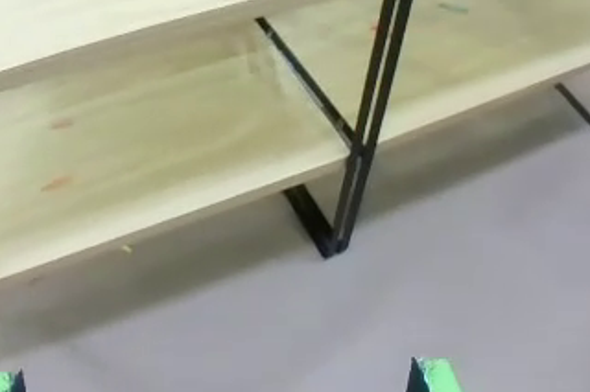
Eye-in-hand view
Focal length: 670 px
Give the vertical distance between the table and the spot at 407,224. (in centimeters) 0.0
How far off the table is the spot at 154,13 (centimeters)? 33.9
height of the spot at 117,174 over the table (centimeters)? 16.0
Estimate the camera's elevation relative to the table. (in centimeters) 56.7
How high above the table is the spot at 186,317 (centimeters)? 0.0
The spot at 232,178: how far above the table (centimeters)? 16.0
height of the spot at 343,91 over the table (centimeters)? 16.1
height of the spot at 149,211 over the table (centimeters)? 16.1
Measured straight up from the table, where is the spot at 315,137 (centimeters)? 15.9
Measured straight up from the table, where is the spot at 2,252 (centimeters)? 16.1
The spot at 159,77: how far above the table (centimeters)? 15.8
